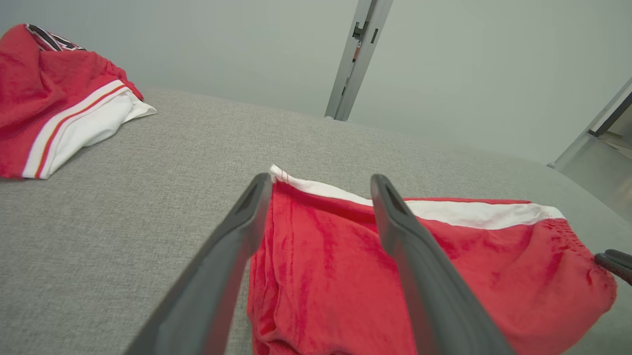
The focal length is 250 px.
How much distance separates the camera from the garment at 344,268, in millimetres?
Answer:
187
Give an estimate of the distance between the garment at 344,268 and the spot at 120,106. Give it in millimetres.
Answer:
304
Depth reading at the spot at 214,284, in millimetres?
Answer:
62
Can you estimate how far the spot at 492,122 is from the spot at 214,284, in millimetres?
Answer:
1026
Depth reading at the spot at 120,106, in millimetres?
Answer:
276
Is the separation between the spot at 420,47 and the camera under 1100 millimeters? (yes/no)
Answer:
Yes.
